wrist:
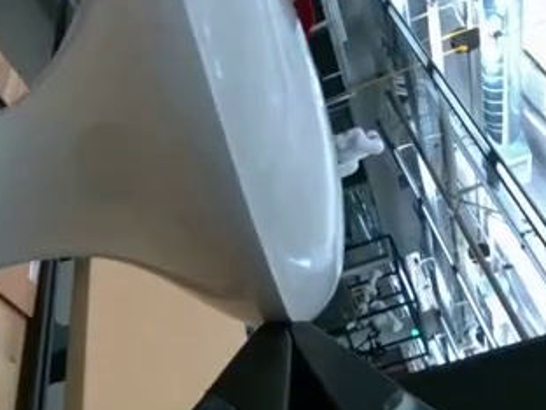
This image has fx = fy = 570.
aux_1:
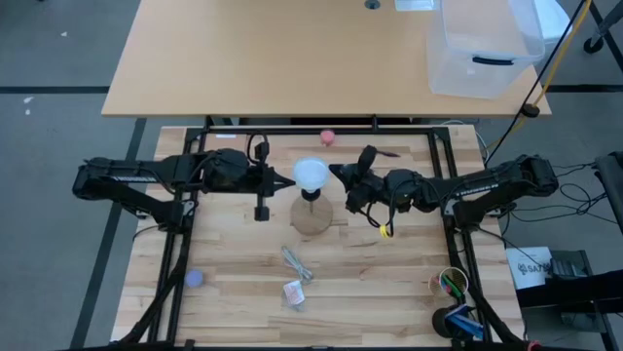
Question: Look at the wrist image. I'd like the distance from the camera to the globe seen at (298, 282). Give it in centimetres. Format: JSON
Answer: {"answer_cm": 11.6}

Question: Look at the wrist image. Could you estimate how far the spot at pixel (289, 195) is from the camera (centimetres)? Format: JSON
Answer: {"answer_cm": 11.6}

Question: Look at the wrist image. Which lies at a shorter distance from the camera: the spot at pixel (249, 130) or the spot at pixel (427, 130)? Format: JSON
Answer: {"answer": "spot at pixel (249, 130)"}

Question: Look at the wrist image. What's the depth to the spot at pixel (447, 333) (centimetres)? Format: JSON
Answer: {"answer_cm": 496.7}

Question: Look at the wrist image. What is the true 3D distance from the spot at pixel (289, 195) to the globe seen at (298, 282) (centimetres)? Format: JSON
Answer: {"answer_cm": 1.8}

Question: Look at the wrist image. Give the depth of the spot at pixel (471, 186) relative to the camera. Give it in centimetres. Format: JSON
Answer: {"answer_cm": 510.8}

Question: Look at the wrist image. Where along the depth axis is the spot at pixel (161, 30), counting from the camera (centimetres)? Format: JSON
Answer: {"answer_cm": 10.8}

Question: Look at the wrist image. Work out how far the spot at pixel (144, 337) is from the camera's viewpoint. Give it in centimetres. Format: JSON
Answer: {"answer_cm": 77.8}

